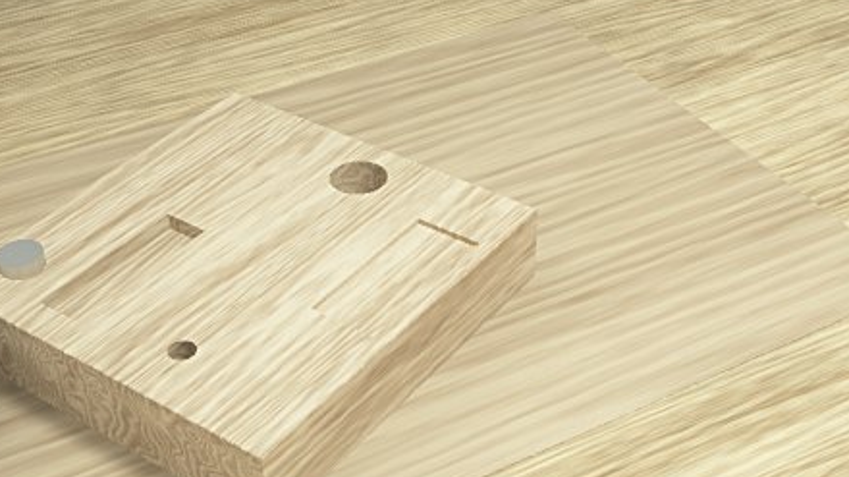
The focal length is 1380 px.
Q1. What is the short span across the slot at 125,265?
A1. 1.0 inches

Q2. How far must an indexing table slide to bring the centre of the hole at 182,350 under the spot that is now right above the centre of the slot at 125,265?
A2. 2.9 inches

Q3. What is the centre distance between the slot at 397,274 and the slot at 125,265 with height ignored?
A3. 5.3 inches

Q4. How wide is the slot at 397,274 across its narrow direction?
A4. 1.5 inches

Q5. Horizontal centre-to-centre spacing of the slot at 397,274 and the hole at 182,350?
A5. 4.4 inches

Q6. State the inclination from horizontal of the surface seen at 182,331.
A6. 1°

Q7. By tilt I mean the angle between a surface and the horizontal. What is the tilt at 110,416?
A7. 90°

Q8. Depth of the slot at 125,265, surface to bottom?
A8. 0.4 inches

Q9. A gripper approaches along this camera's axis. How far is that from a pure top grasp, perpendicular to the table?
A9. 53°

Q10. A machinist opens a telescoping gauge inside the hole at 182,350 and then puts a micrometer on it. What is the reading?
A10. 0.5 inches

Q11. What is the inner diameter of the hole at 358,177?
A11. 1.3 inches

